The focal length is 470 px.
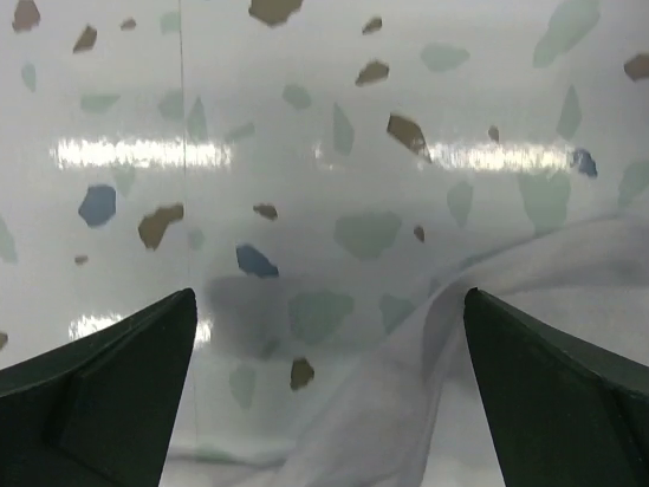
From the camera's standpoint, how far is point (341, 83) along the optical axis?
0.143 meters

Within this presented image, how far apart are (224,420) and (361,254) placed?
0.261 feet

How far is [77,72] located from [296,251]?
90mm

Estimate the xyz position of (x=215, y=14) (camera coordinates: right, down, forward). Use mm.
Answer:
(-33, -70, 142)

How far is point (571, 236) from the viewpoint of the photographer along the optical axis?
0.146 metres

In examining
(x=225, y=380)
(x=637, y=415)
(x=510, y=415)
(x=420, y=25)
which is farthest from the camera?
(x=225, y=380)

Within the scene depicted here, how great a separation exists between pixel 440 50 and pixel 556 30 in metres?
0.034

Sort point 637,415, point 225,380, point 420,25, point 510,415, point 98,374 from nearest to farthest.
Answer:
point 637,415, point 98,374, point 510,415, point 420,25, point 225,380

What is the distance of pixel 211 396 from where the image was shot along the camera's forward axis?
0.550 ft

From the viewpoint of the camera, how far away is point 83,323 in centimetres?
16.6

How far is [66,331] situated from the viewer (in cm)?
16.7

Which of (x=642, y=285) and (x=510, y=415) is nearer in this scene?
(x=510, y=415)

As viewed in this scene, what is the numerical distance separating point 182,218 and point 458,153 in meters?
0.092

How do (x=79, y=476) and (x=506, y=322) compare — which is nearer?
(x=79, y=476)

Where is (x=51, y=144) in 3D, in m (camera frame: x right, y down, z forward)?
(-0.090, -0.033, 0.155)

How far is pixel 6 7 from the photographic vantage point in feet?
0.483

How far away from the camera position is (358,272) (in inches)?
6.08

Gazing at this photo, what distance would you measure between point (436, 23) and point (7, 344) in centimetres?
18.4

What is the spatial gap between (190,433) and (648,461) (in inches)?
5.89

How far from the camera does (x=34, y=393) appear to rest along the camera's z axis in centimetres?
7.1

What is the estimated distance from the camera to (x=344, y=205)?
151 millimetres

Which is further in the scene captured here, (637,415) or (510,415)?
(510,415)

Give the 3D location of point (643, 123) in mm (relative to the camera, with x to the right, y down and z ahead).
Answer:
(97, -36, 138)
